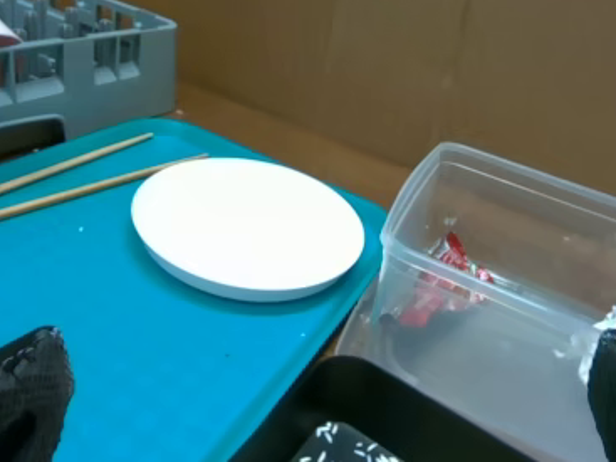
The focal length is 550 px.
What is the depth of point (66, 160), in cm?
48.6
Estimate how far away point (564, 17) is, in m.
0.533
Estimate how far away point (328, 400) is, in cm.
29.7
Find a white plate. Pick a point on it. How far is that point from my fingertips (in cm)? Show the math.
Where the fingertips would meet: pixel (326, 357), depth ≈ 9.5 cm
White plate: pixel (249, 227), depth ≈ 45.0 cm
Forward = object depth - fingertip depth = 45.0 - 9.5 = 35.5 cm
Right of the fingertips ≈ -6.4 cm
Down from the fingertips ≈ 2.3 cm
Distance = sqrt(forward^2 + right^2 + down^2) = sqrt(35.5^2 + (-6.4)^2 + 2.3^2) = 36.1 cm
